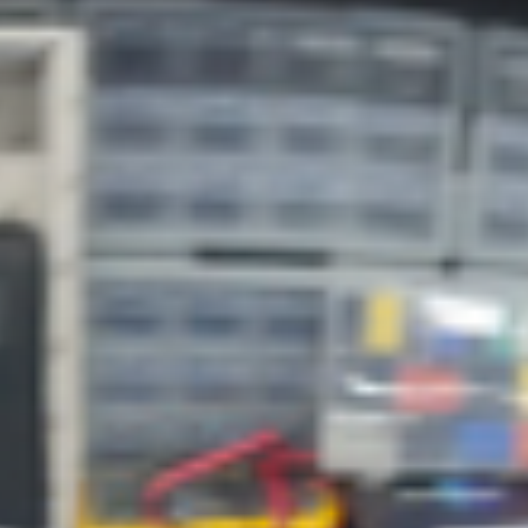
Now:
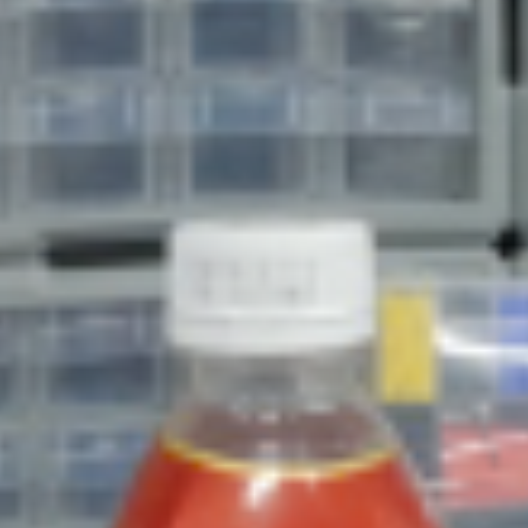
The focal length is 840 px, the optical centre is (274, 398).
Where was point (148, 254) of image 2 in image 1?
[244, 259]
